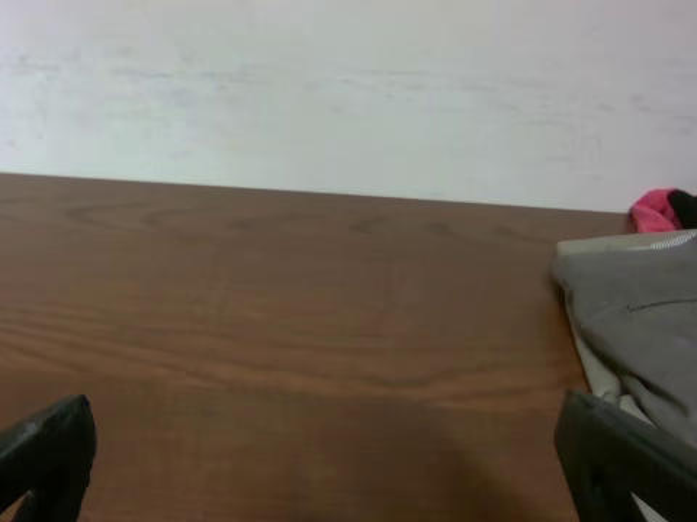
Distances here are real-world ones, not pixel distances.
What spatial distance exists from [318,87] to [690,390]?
430 millimetres

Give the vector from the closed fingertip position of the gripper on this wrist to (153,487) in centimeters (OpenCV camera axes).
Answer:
(-10.2, 9.1, 15.8)

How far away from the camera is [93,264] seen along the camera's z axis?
1.414ft

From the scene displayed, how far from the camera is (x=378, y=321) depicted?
0.390 m

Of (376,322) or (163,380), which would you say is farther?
(376,322)

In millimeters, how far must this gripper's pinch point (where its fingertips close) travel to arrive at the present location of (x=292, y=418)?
218

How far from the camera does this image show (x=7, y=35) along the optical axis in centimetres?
51.1

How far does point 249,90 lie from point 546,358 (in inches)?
16.14

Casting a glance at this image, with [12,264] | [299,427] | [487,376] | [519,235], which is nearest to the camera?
[299,427]

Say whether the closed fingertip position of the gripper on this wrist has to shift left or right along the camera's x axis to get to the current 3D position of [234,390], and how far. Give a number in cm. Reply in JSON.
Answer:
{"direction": "left", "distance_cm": 7.2}

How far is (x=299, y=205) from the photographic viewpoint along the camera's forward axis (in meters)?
0.558

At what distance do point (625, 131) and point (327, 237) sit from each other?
1.145 feet

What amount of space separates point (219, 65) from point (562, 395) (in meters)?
0.464

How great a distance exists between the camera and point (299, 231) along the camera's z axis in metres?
0.508

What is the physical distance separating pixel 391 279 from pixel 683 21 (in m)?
0.388

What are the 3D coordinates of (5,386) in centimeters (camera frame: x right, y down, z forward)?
(-23.2, 8.5, 30.3)

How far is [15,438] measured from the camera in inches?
2.93

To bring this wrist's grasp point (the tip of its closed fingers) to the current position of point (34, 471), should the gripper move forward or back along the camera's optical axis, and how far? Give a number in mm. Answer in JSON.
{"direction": "back", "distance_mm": 17}

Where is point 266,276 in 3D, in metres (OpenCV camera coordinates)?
(-0.076, 0.014, 0.433)

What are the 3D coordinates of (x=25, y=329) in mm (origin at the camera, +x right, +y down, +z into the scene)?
(-251, 54, 350)

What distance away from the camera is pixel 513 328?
391 mm

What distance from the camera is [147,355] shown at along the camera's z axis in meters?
0.337

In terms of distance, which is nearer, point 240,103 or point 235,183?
point 240,103

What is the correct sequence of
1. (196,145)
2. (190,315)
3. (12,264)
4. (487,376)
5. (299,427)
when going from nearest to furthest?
(299,427), (487,376), (190,315), (12,264), (196,145)

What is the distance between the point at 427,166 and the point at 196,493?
1.408 feet

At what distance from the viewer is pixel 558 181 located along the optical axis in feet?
1.849
